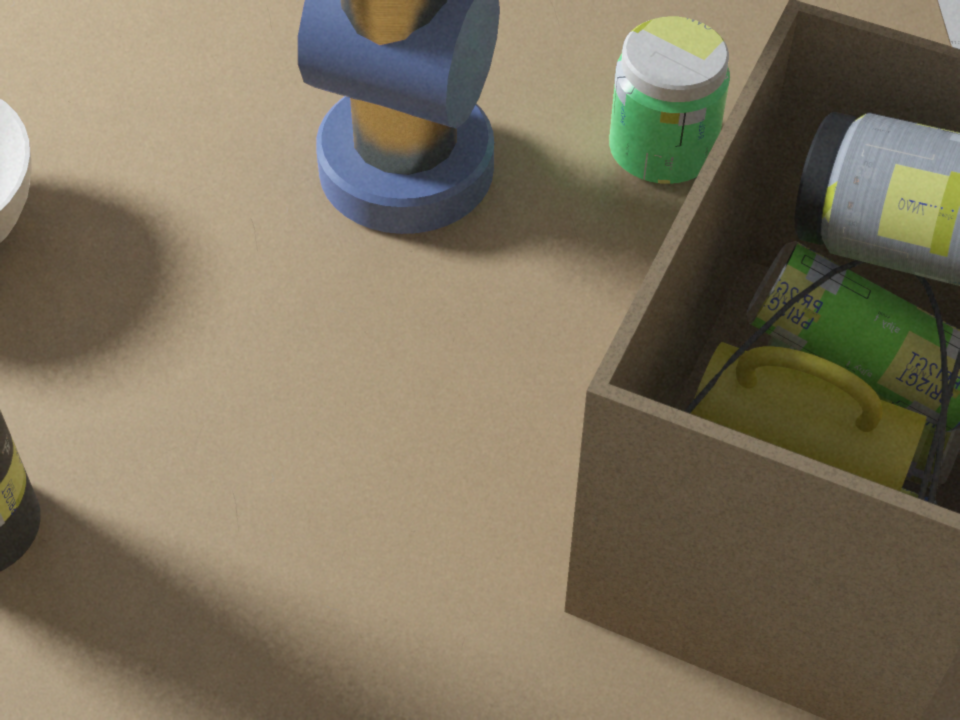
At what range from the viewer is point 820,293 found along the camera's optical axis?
87.3 centimetres

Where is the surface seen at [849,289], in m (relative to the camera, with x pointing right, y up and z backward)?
(0.203, 0.039, -0.876)

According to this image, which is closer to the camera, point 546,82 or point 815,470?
point 815,470

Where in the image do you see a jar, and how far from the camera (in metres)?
(668, 99), 1.047 metres

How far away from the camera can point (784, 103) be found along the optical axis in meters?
0.952

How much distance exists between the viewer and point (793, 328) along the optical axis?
34.68 inches

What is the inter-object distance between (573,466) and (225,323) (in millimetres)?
249

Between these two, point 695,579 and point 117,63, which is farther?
point 117,63

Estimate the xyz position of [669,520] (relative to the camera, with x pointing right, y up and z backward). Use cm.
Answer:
(9.4, -8.0, -79.3)

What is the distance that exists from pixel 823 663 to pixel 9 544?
1.515ft

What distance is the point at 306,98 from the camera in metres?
1.164

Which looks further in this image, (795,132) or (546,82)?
(546,82)

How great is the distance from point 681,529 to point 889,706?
0.513 ft

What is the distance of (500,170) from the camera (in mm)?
1122

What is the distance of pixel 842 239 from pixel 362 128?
0.351 meters

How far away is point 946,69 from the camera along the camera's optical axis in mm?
882

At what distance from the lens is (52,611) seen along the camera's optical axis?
91.5 cm

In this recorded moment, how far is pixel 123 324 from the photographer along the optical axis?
1039mm
